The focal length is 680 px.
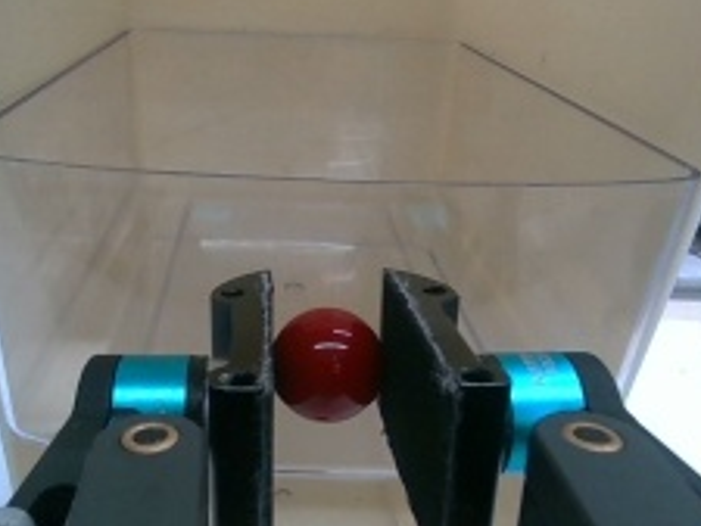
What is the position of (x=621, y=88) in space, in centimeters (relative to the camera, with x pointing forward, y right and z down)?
(14.7, 5.4, -3.5)

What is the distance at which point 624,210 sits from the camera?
10.9 centimetres

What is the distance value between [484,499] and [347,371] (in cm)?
2.4

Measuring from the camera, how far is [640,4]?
13.8 cm

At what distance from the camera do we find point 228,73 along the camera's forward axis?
0.825 ft

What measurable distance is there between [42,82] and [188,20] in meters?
0.116

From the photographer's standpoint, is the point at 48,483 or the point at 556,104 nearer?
the point at 48,483

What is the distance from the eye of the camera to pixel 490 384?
0.075 metres

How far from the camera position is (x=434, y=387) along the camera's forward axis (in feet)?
0.262

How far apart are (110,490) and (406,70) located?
22.7cm

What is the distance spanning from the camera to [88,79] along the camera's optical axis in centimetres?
18.0

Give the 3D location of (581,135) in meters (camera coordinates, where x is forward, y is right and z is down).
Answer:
(0.165, 0.052, -0.029)

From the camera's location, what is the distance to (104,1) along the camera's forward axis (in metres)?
0.196

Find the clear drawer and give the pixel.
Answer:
(113, 272)

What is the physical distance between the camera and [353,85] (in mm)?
260

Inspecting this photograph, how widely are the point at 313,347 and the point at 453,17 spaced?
19.5cm

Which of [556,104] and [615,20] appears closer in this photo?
[615,20]

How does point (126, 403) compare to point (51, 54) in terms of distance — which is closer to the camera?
point (126, 403)
